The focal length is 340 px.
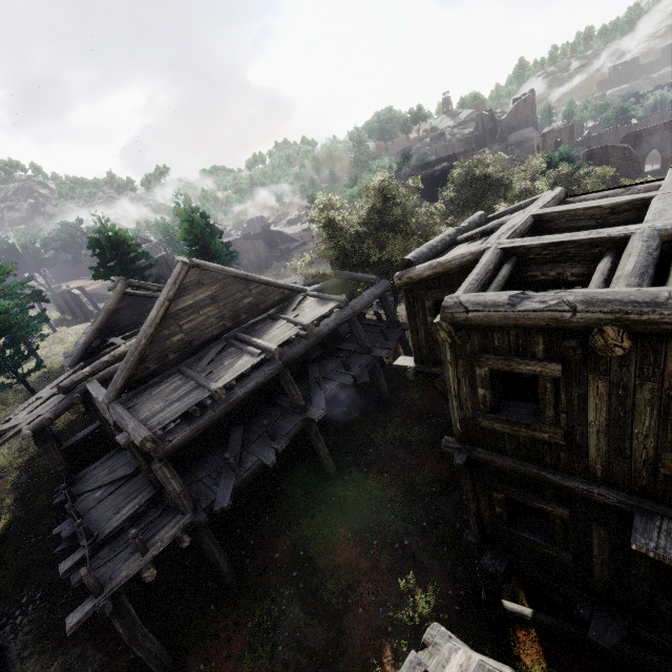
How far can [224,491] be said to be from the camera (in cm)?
981

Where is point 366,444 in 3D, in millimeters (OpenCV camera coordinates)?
(1270, 4457, 13781)

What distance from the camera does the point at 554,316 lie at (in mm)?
4266

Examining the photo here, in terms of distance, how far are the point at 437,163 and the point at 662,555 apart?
38476 mm

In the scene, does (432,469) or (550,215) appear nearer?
(550,215)

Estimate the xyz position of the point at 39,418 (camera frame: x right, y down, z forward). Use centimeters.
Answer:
(-1107, 308, 1254)

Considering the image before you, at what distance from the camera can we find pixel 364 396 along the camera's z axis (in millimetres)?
16516

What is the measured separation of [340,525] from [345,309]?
7966 mm

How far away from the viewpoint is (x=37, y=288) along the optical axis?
75875mm

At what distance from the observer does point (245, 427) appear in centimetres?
1252

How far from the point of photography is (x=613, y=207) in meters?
6.69

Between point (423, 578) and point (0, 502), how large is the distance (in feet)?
62.4

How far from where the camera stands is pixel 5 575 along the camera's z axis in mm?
12367

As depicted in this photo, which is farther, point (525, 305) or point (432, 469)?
point (432, 469)

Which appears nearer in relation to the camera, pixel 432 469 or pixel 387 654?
pixel 387 654

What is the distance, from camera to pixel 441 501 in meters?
11.6

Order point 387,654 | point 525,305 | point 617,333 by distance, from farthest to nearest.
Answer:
point 387,654 > point 525,305 > point 617,333

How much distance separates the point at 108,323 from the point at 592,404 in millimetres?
25263

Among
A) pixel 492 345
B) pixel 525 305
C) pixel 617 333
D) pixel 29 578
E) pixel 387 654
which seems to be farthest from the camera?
pixel 29 578

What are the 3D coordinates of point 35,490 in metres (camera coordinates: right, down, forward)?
(-13.84, 7.12, 15.45)

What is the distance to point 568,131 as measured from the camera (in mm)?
69375

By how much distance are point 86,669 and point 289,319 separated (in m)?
12.0

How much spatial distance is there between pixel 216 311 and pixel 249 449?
5129mm
